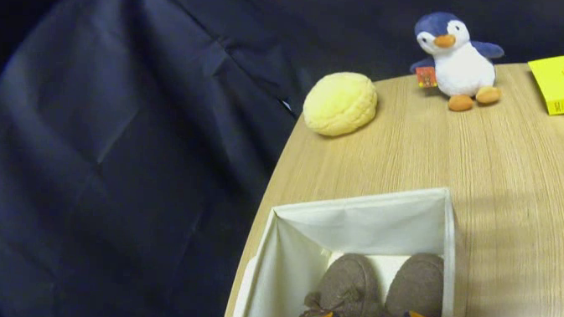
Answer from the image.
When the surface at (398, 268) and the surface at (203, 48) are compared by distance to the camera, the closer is the surface at (398, 268).
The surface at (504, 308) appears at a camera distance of 183 mm.
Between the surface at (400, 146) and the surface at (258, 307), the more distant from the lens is the surface at (400, 146).
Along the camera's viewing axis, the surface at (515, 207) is 257 mm out.
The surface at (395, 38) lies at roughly 631 mm from the camera.
